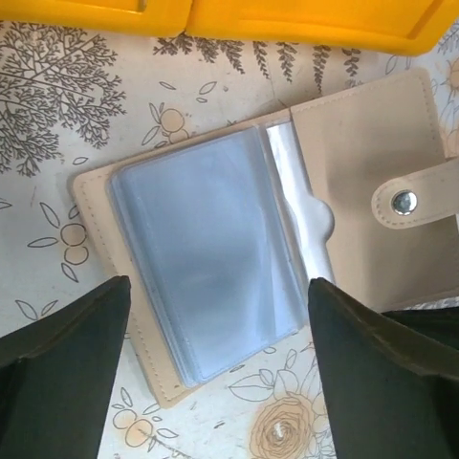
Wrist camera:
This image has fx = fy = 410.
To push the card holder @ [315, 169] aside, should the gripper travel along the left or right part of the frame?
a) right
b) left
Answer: a
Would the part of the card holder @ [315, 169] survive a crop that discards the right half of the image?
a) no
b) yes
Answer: a
